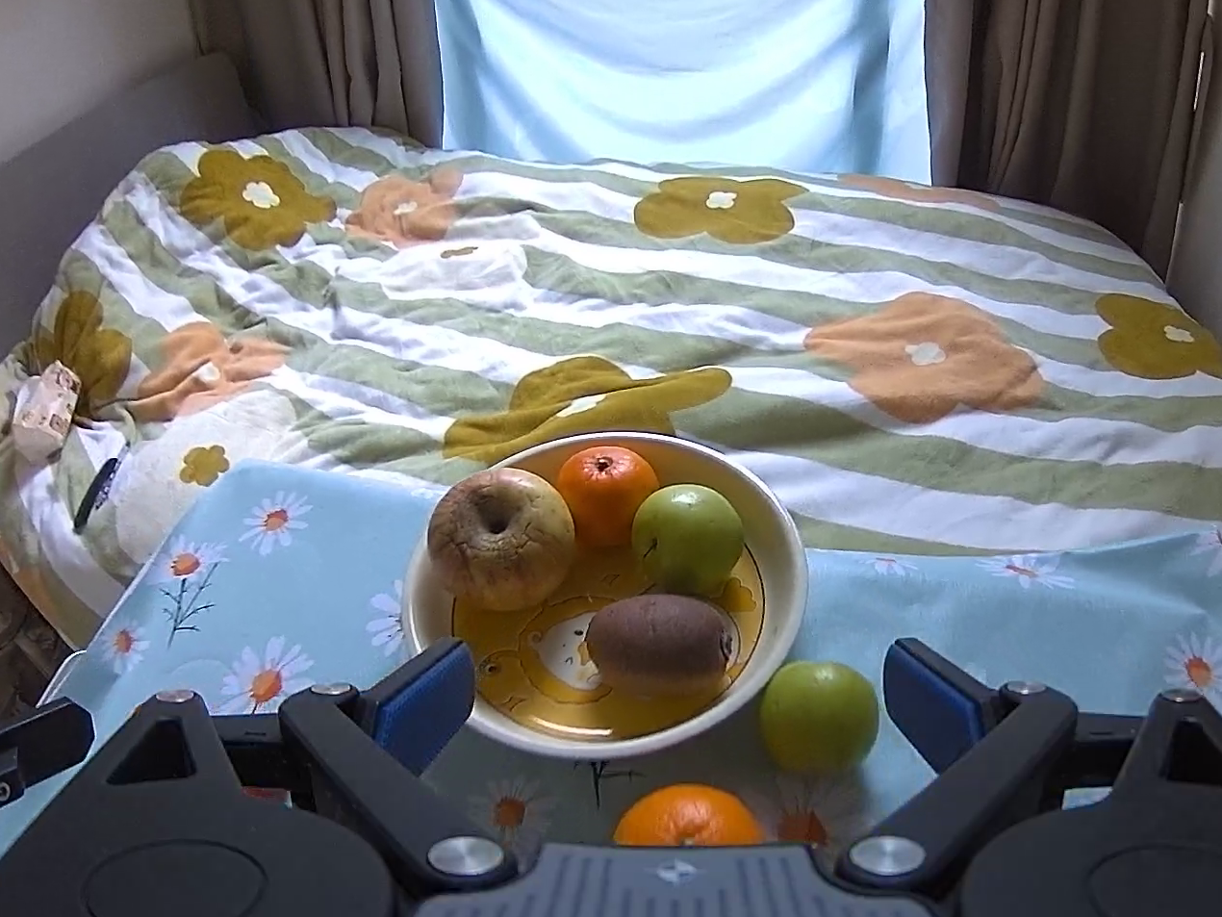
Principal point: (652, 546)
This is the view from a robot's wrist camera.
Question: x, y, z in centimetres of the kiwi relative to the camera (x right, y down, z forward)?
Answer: [-0.5, 7.3, 31.1]

